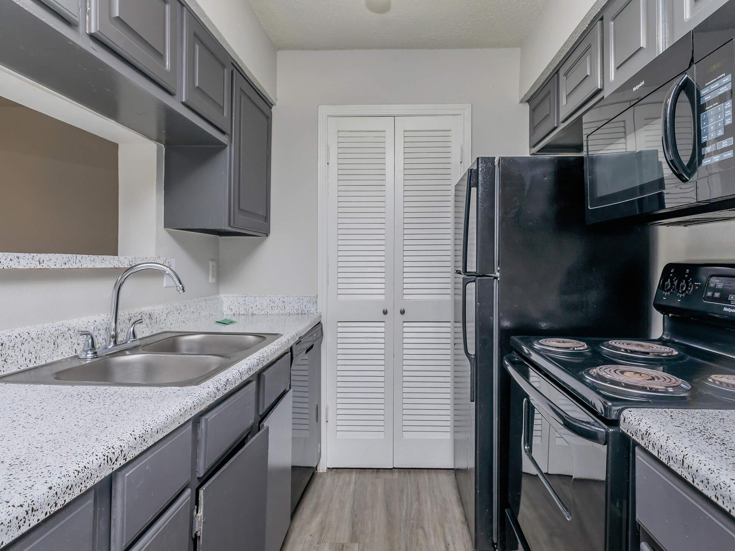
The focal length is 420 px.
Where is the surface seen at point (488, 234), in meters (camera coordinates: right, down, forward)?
(0.49, -0.16, 1.67)

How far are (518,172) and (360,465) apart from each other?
1.87 metres

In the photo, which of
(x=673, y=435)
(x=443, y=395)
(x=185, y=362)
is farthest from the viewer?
(x=443, y=395)

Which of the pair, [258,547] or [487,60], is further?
[487,60]

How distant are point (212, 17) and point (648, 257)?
1938 millimetres

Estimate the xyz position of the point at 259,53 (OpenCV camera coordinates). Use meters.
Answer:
(-0.57, -1.18, 2.24)

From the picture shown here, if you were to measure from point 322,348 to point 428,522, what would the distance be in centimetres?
107

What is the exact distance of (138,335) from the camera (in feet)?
5.50

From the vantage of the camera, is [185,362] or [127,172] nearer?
[185,362]

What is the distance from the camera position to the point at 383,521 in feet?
6.37

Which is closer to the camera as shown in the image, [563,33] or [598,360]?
[598,360]

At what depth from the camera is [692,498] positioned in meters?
0.60

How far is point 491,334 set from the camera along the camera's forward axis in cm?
166

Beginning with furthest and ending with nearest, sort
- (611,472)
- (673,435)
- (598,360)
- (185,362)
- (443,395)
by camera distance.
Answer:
(443,395), (185,362), (598,360), (611,472), (673,435)

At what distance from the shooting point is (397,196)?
2.48 meters

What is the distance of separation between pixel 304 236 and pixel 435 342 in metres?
1.02

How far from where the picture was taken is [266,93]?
2.38 metres

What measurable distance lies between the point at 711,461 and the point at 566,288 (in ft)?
3.53

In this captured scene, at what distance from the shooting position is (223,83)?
6.04ft

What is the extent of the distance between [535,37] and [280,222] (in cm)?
174

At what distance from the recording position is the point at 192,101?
156 centimetres

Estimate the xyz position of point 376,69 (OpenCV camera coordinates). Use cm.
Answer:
(6, -125, 254)

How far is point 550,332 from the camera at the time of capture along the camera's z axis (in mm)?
1586
